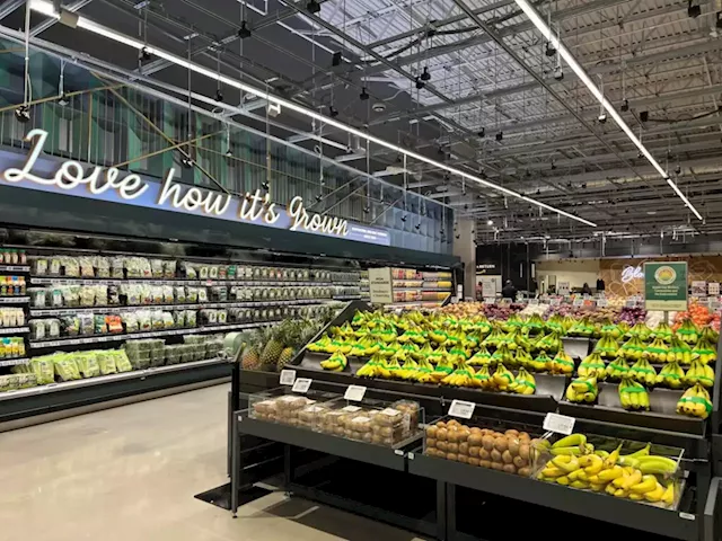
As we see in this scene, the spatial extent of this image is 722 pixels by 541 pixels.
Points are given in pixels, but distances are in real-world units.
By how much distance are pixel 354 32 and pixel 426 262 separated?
24.2 feet

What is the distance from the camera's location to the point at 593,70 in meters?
7.99

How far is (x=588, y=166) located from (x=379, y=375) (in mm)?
13817

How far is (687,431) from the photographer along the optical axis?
2.52 m

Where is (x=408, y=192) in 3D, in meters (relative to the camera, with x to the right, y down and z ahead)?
(1.44, -2.36, 15.85)

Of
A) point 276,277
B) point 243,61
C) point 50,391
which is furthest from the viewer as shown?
point 276,277

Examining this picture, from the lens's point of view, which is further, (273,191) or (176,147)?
(273,191)

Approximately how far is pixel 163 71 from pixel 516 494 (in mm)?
8305

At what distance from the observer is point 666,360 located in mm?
3225

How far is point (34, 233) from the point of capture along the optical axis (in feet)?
21.3

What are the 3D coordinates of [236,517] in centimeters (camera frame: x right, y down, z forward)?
(-84, 168, 357)

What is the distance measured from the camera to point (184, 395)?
7.63m

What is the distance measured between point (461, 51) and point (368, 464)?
7434 millimetres

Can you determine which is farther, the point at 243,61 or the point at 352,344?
the point at 243,61

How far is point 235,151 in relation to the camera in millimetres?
10602

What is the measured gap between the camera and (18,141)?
7.03 meters

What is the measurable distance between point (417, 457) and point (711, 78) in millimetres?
9975

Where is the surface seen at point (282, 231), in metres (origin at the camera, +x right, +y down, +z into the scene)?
(-1.41, -0.70, 9.47)

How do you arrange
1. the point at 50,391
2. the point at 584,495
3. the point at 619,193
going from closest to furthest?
the point at 584,495, the point at 50,391, the point at 619,193

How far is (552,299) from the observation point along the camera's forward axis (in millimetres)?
9883

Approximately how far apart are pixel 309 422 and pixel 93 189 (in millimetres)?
5077

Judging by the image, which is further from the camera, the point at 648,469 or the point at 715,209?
the point at 715,209

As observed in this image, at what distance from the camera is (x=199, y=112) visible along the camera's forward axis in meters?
9.57
